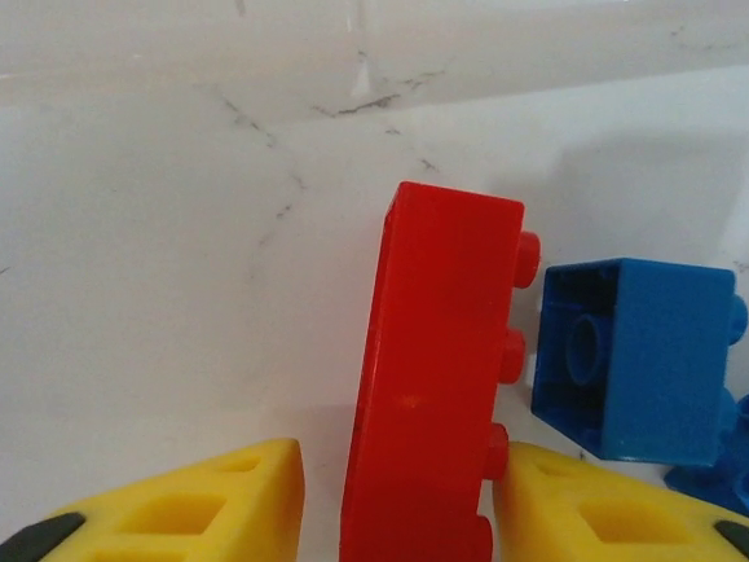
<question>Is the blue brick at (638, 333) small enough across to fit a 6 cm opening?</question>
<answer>yes</answer>
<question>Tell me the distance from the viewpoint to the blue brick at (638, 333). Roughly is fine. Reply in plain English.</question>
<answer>The blue brick at (638, 333) is at a depth of 8 cm.</answer>
